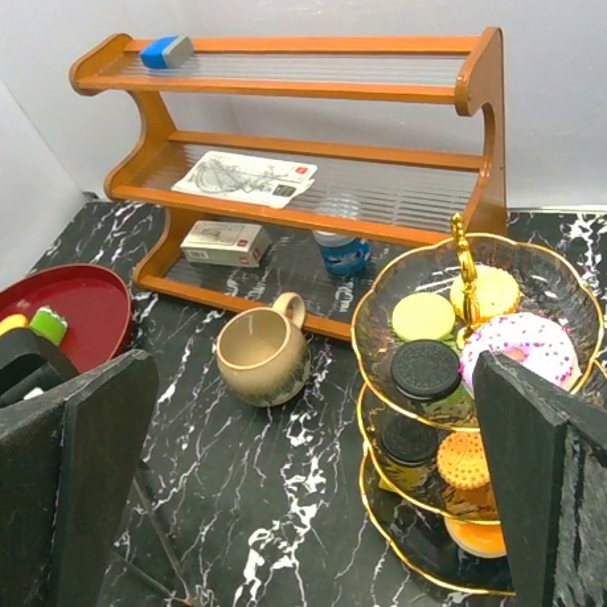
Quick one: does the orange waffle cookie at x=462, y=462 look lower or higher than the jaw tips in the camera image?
lower

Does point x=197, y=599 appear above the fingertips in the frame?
no

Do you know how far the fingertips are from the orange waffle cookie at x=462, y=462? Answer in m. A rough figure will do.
0.32

